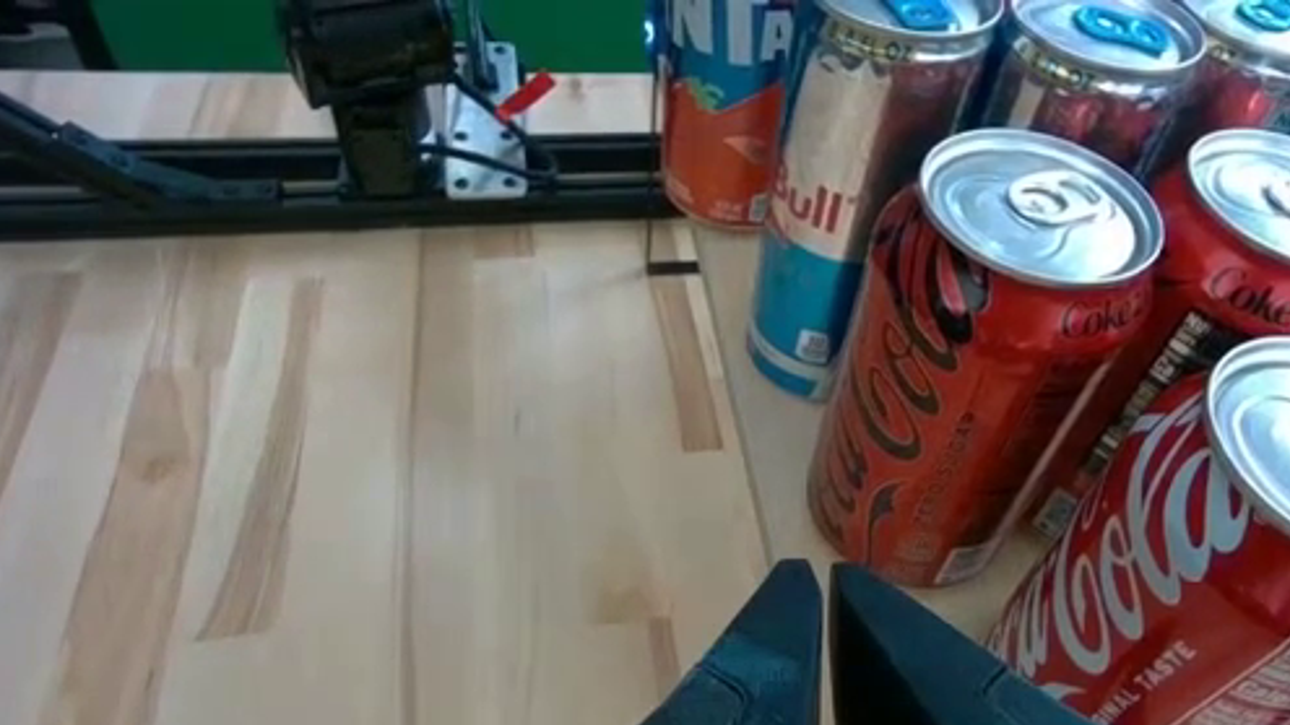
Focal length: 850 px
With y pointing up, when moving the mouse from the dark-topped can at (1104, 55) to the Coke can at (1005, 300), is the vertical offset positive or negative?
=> negative
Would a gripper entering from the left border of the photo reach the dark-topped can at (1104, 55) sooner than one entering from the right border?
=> no
